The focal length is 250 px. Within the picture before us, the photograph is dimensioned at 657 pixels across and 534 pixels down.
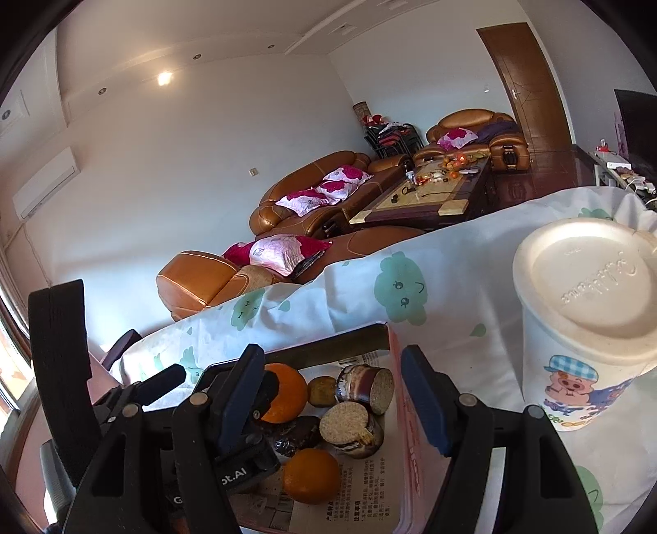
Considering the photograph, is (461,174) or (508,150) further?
(508,150)

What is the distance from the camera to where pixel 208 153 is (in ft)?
7.356

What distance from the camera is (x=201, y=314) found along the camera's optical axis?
323 millimetres

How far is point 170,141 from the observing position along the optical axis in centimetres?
192.1

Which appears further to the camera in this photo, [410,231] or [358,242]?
[358,242]

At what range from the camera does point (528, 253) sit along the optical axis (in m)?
0.094

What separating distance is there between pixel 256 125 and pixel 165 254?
1.901 meters

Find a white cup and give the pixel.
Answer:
(587,324)

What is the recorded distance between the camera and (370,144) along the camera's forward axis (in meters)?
3.696

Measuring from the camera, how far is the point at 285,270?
1.321 metres

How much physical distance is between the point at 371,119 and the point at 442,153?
1489mm

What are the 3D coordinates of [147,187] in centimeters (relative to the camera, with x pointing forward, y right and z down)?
(183.2, -178.1, -92.1)

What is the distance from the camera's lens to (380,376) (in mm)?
161

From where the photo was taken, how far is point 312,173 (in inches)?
113.69

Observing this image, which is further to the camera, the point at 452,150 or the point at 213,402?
the point at 452,150

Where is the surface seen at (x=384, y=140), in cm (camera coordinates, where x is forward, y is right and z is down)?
(341.0, 83.5, -221.1)

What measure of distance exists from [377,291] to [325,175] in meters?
3.040

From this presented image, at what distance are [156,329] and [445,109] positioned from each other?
479.2cm
